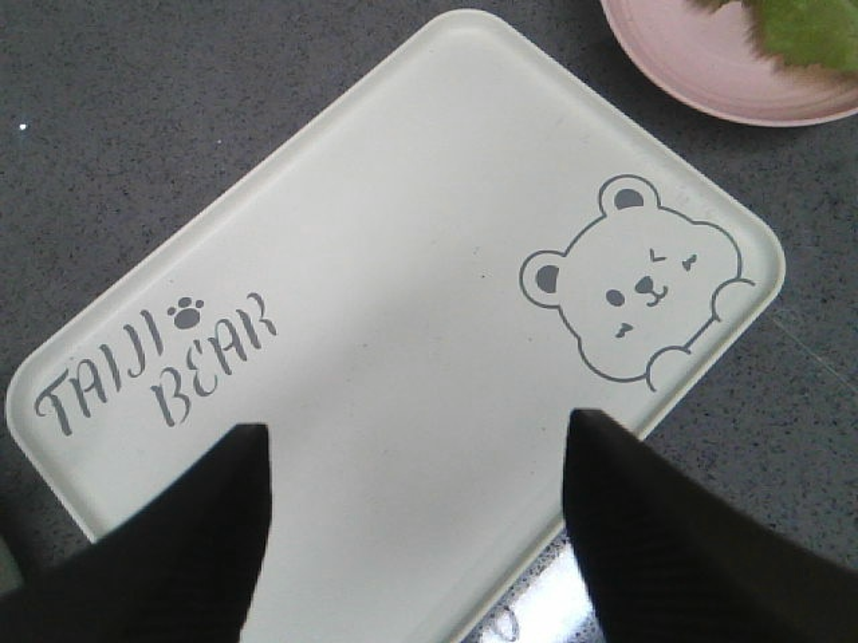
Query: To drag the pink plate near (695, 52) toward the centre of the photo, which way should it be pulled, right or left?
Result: Left
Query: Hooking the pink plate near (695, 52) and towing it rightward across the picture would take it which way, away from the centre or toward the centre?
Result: Away from the centre
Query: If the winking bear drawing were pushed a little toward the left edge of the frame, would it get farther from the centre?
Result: No
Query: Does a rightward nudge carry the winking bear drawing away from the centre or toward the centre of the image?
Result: Away from the centre
